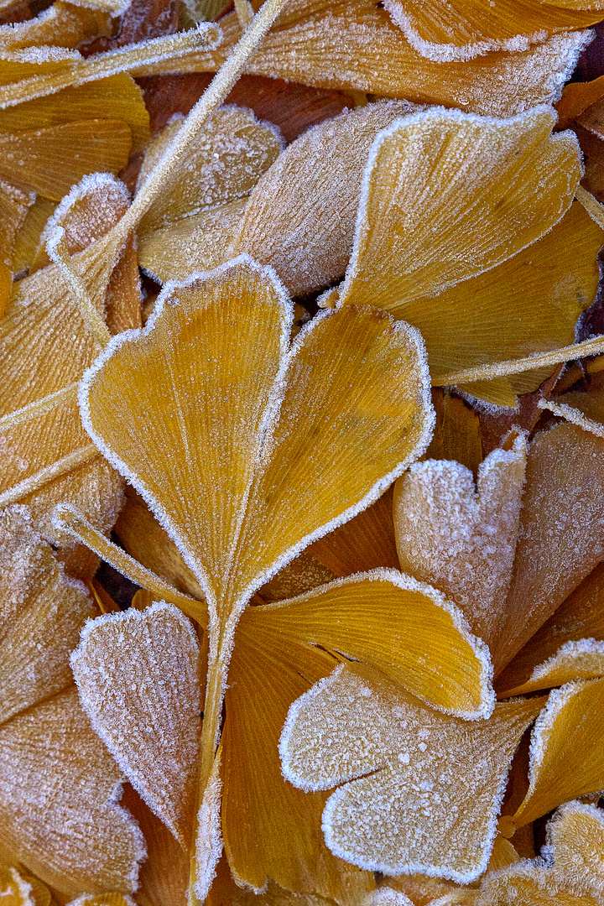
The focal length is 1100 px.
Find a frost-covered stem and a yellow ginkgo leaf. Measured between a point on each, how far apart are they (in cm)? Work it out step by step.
Frost-covered stem: at (125, 562), depth ≈ 20.6 cm
Yellow ginkgo leaf: at (401, 773), depth ≈ 19.9 cm
Offset across the image ≈ 6.4 cm
Depth offset = 20.6 - 19.9 = 0.7 cm
Straight-line distance = sqrt(offset across the image^2 + depth offset^2) = sqrt(6.4^2 + 0.7^2) = 6.4 cm
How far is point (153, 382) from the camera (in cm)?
20.2
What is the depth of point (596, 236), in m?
0.214
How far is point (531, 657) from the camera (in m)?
0.208
